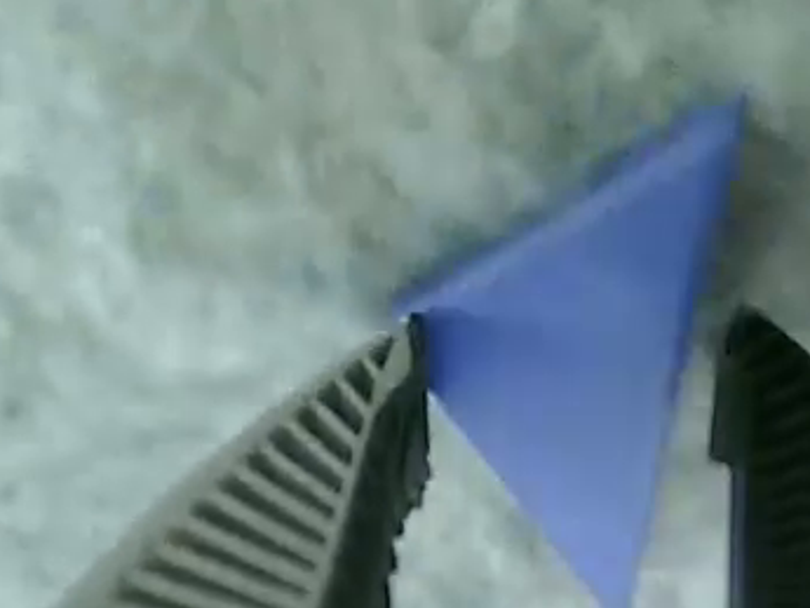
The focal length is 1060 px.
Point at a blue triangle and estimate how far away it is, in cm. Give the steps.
Pixel: (590, 278)
Opposite edges: (410, 291), (684, 358)
Span in pixels = sqrt((684 - 410)**2 + (358 - 291)**2) = 282 px
Actual span ~ 3.2 cm
Depth = focal length * actual span / span in pixels = 1060 * 3.2 / 282 = 12.0 cm
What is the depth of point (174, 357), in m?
0.127
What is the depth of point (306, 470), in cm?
10.2
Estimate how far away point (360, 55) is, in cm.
11.3
